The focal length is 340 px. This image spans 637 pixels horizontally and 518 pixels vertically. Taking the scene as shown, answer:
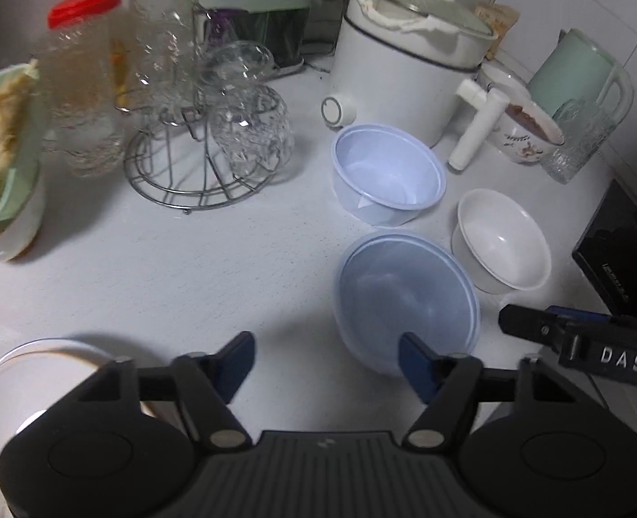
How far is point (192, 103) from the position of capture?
12.02 inches

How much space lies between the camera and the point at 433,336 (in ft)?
0.863

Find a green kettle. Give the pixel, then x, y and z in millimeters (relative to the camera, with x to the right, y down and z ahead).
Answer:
(580, 74), at (483, -345, 410)

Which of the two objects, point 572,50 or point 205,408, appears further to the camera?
point 572,50

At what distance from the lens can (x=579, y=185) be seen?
0.492 m

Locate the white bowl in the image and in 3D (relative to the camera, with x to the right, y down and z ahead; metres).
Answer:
(502, 241), at (0.207, -0.020, 0.343)

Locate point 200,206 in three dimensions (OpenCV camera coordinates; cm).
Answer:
(-10.8, -4.8, 29.2)

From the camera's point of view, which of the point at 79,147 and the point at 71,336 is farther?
the point at 79,147

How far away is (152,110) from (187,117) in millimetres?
74

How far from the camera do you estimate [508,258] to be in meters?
0.337

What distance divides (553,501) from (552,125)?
59.8cm

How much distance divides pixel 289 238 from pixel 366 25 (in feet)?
0.756

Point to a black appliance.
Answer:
[630,247]

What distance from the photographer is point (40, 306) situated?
0.703ft

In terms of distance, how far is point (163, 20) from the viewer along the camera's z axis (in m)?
0.264

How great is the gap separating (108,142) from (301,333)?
10.41 inches

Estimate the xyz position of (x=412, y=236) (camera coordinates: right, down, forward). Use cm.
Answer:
(7.6, -1.9, 26.9)

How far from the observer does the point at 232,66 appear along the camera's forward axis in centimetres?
21.4

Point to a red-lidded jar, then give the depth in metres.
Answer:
(83, 67), 0.203 metres

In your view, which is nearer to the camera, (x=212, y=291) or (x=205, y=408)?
(x=205, y=408)

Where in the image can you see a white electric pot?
(412,63)

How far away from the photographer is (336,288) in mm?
234
